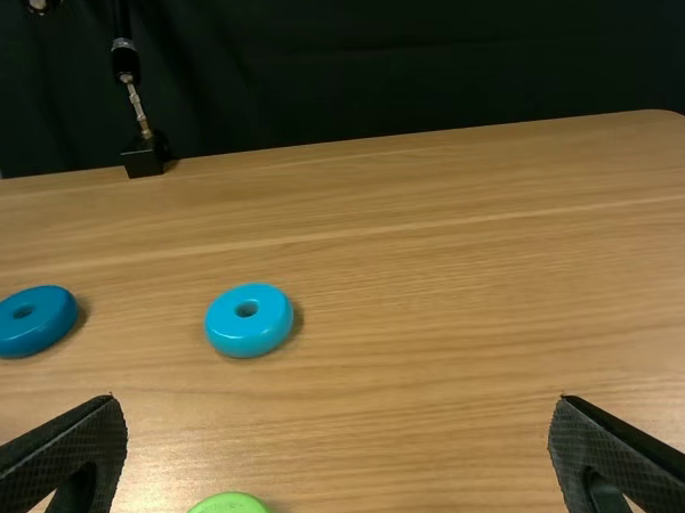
camera range to the point at column 217, row 68 (centimetres): 65
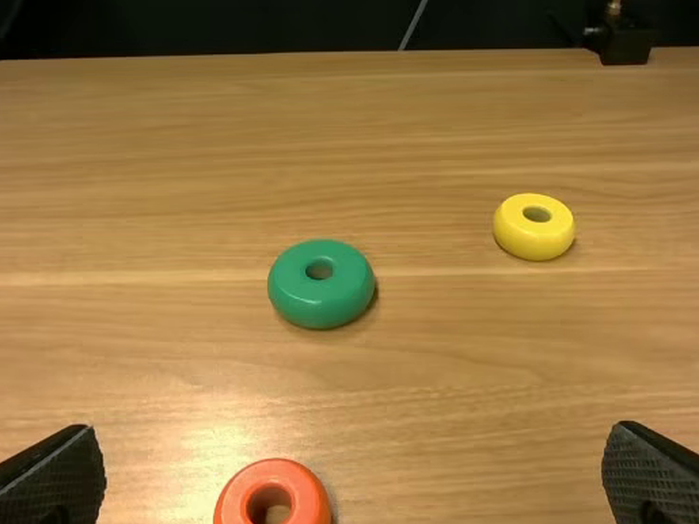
camera range to the point at column 551, row 50 (centimetres): 57
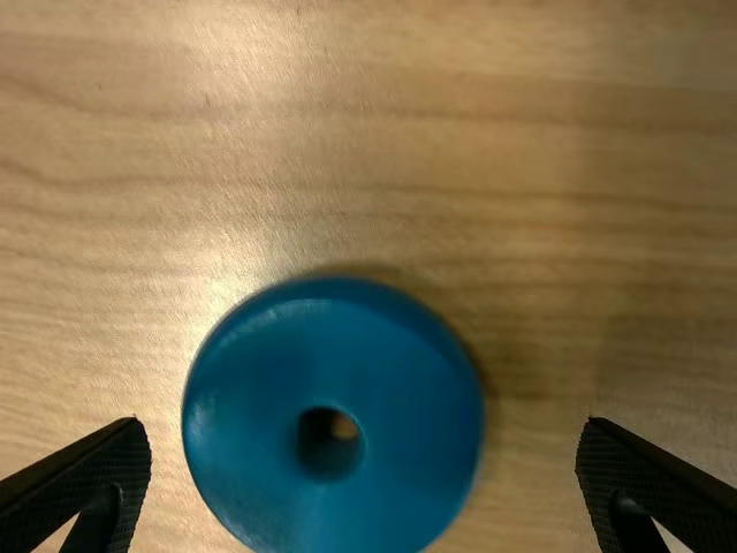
camera range to the point at column 237, row 112 (centimetres): 10
